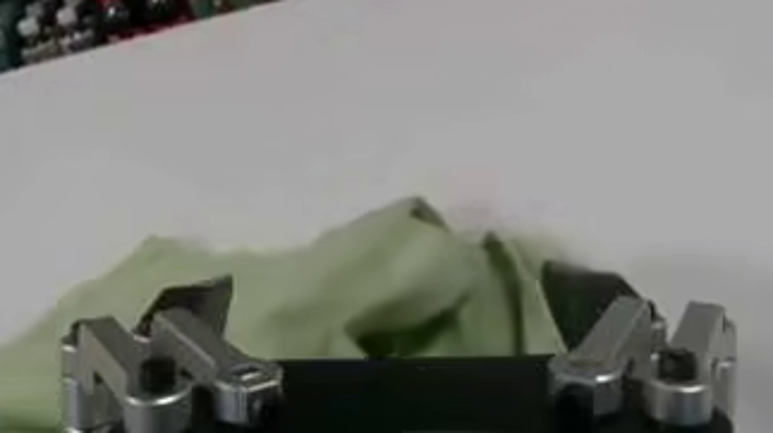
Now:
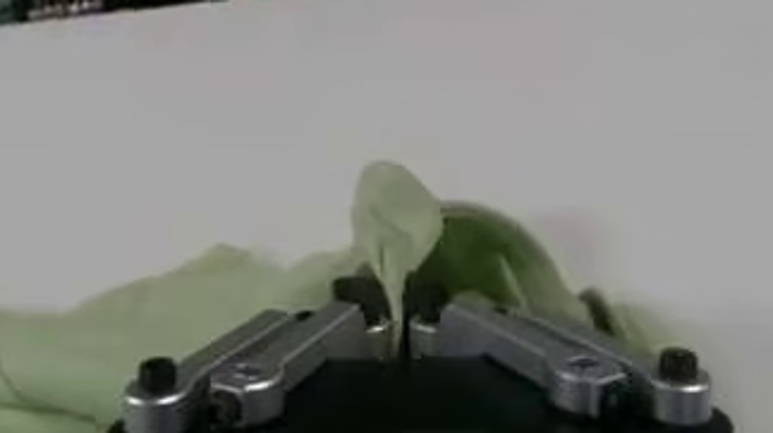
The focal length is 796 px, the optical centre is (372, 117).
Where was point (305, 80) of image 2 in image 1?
[295, 91]
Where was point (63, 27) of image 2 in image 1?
[48, 69]
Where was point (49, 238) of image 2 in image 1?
[53, 294]
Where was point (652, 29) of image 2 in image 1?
out of view
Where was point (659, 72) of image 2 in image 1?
[656, 34]
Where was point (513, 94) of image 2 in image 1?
[508, 77]
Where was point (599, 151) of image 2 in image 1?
[604, 127]
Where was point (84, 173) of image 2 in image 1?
[83, 220]
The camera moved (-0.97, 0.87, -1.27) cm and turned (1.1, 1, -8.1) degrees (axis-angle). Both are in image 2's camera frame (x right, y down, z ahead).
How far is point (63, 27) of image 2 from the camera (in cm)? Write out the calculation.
Same point in image 1: (48, 69)
Lens distortion: small
Without the rotation = (48, 69) rotated by (-1.1, -1, 8.1) degrees = (41, 38)
Shift in x = 41 - 63 = -22 px
Pixels from centre = 41 - 372 = -331 px
Depth = (focal length * move right - pixels from centre * move ahead) / shift = (796 * (-0.97) - (-331) * (-1.27)) / (-22) = (-772.12 - 420.37) / (-22) = -1192.49 / (-22) = 54.2 cm
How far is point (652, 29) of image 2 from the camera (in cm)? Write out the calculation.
Same point in image 1: out of view, so can't triangulate
Depth: about 44.5 cm
